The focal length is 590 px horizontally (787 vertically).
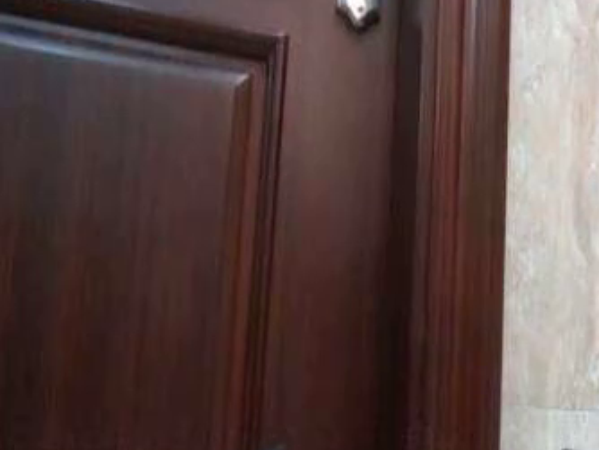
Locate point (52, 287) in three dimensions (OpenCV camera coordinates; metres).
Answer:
(-0.214, 0.043, 0.556)

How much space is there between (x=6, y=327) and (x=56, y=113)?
0.149 m

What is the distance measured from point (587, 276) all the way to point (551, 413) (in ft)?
0.327

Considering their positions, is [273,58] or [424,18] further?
[273,58]

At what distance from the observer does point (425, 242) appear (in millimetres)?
490

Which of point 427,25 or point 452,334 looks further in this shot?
point 427,25

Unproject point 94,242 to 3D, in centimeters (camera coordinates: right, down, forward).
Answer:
(-18.2, 1.3, 56.4)

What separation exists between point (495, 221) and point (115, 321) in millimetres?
346

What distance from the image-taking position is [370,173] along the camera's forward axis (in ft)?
1.940

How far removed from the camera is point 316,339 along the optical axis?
56.6 cm

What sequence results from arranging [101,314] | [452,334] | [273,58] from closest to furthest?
1. [452,334]
2. [101,314]
3. [273,58]

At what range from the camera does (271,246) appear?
57.7 cm

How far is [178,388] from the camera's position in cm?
55.3

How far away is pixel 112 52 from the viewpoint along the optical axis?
1.937 feet

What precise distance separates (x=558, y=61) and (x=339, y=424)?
0.332m

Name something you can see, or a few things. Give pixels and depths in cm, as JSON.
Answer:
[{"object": "door", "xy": [29, 285], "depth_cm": 55.4}]

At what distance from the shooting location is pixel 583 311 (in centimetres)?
48.8

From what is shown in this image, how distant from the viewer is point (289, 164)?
0.588m
